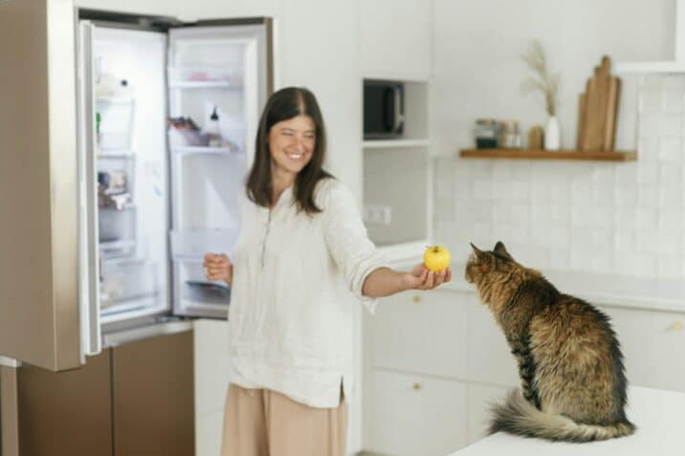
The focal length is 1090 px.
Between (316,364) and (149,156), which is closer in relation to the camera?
(316,364)

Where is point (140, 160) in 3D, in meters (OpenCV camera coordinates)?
(-0.69, -0.23, 3.70)

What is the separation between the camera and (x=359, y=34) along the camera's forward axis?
4.36m

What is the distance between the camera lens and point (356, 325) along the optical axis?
4.45 metres

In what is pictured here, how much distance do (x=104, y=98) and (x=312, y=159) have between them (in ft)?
3.15

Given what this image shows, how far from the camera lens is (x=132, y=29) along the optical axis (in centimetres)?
348

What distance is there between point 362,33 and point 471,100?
0.64m

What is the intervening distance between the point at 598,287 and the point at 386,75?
1.23m

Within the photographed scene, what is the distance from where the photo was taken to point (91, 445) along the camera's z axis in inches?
132

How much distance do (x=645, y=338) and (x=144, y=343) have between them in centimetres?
175

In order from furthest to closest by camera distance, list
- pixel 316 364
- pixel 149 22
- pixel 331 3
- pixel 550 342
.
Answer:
pixel 331 3 > pixel 149 22 > pixel 316 364 > pixel 550 342

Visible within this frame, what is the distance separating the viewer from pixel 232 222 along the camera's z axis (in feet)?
12.0

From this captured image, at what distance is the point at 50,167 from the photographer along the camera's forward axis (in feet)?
8.84

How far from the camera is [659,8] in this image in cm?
421

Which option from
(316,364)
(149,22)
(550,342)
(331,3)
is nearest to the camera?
(550,342)

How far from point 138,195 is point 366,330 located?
4.13ft

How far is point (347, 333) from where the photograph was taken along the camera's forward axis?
290cm

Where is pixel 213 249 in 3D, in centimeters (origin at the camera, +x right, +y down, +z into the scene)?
(-43, 7, 359)

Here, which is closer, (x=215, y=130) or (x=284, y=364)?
(x=284, y=364)

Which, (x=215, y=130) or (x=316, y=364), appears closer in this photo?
(x=316, y=364)

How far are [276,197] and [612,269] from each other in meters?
1.96

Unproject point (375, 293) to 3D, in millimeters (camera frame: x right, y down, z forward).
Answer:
(83, 163, 2721)

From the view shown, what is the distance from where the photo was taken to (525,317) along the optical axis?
2184mm
